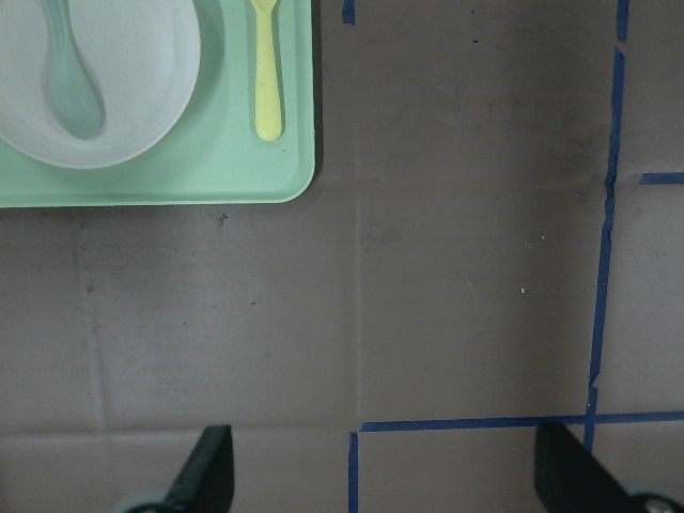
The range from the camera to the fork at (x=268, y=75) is 42.0 cm.
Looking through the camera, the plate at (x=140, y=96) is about 42.1 cm away.
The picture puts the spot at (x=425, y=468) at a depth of 50.5 cm.
